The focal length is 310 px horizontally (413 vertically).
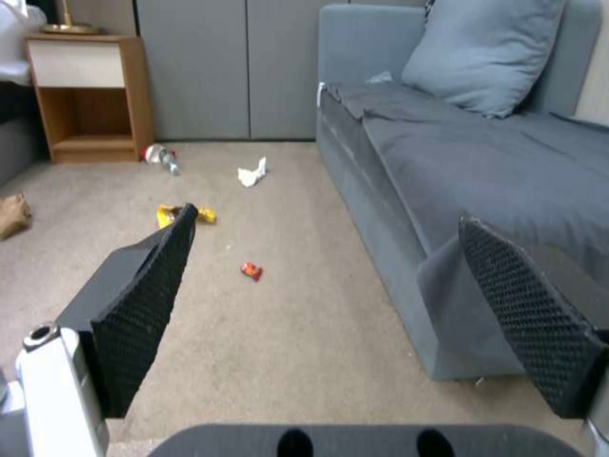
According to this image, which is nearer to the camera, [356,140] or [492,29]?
[356,140]

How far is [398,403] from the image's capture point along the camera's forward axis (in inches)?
21.72

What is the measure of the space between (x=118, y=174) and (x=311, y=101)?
1.057m

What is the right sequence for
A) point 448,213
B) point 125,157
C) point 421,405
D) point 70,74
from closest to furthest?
point 448,213
point 421,405
point 70,74
point 125,157

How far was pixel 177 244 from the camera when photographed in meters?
0.107

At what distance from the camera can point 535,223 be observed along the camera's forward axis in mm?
437

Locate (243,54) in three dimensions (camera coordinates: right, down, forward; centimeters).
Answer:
(-34.5, -72.4, 170.3)

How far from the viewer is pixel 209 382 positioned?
0.575 meters

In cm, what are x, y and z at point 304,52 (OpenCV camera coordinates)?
(-0.9, -74.5, 174.1)

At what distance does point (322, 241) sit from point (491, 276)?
0.883 meters

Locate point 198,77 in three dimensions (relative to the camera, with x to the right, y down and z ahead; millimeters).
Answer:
(-592, -631, 1706)

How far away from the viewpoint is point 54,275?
811 millimetres

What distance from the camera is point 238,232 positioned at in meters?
1.012

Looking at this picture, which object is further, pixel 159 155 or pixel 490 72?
pixel 159 155

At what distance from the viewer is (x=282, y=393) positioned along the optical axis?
1.836 ft

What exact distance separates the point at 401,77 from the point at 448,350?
119.5 cm

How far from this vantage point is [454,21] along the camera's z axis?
1.183 metres

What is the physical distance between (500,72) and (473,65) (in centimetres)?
8.9

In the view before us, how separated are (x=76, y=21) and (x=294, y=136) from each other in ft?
3.944

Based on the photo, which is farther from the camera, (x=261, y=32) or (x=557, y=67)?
(x=261, y=32)

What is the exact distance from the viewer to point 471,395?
56.4cm

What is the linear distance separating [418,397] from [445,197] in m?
0.276

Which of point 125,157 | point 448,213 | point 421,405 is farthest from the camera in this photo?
point 125,157
